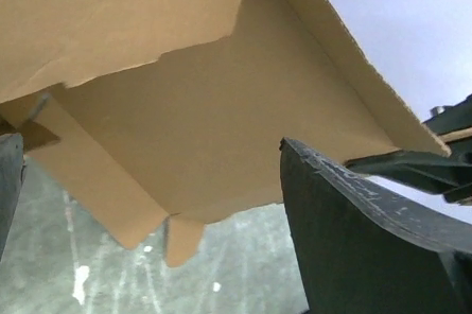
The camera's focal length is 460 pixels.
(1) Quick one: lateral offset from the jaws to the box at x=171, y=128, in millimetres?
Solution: Right: 7 mm.
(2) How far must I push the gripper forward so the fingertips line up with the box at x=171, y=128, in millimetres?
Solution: Roughly 149 mm.
